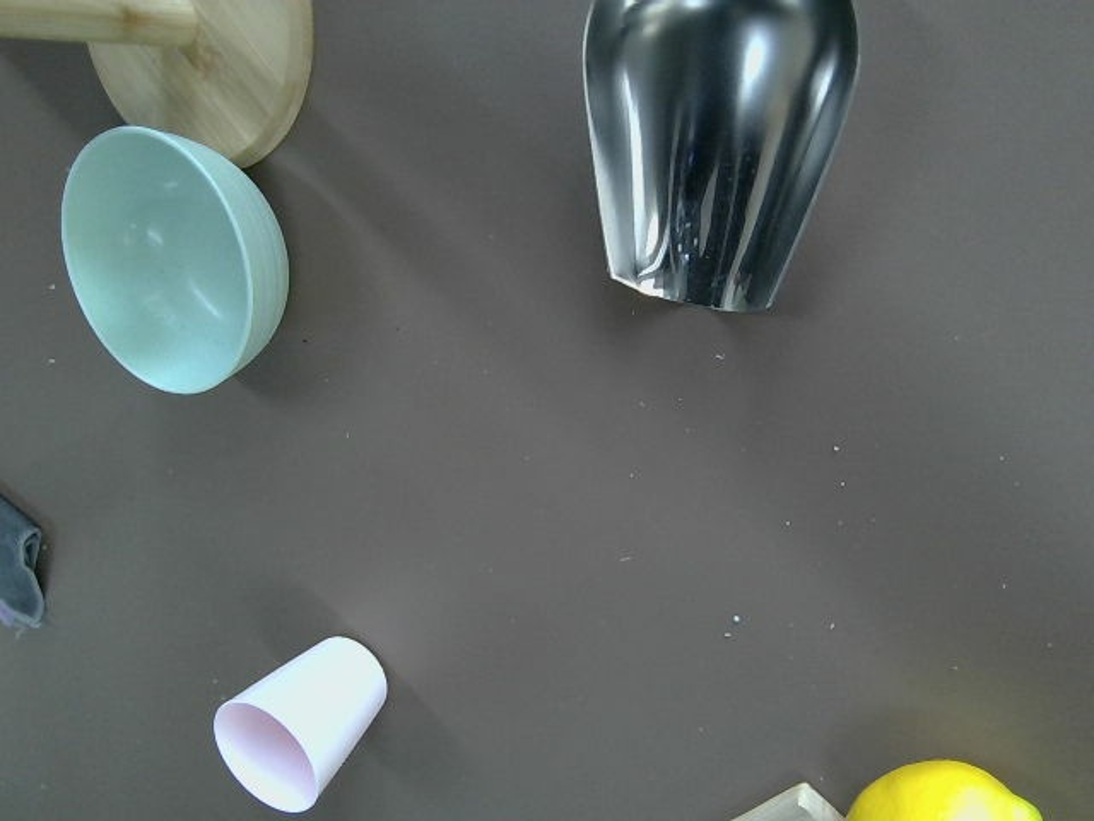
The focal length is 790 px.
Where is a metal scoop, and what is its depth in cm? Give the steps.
Pixel: (720, 98)
Edges: (594, 155), (831, 155)
Size in pixels = 831 − 594 = 237 px
True size ≈ 8.8 cm
Distance from the camera = focal length × true size ÷ size in pixels = 790 × 8.8 ÷ 237 = 29.3 cm
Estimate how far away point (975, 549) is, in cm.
32.7
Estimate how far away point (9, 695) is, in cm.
75.8
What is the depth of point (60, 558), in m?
0.636
